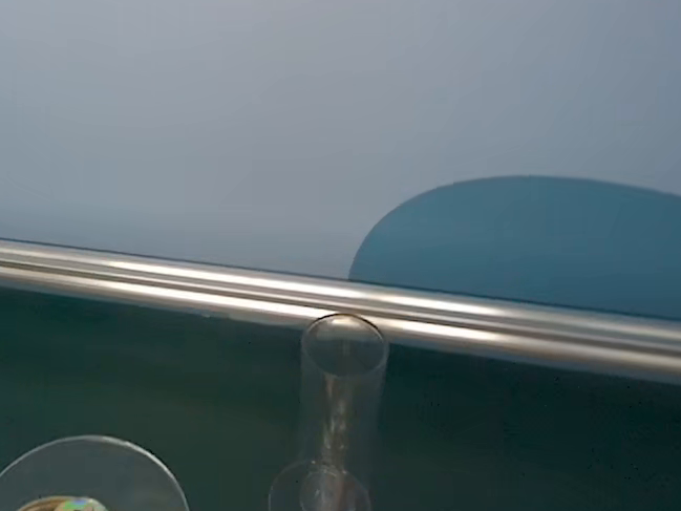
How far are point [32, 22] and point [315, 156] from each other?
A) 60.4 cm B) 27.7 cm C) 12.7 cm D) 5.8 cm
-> B
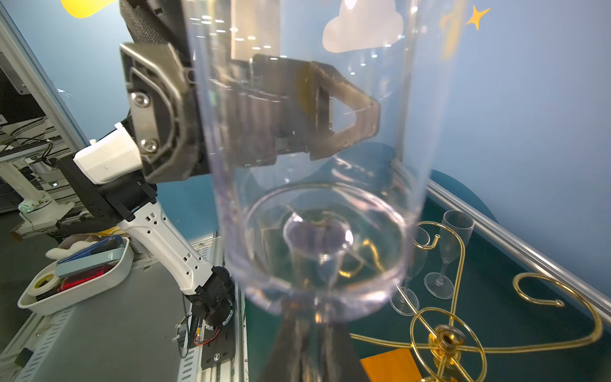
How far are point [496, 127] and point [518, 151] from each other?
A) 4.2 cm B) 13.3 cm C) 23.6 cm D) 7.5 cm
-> D
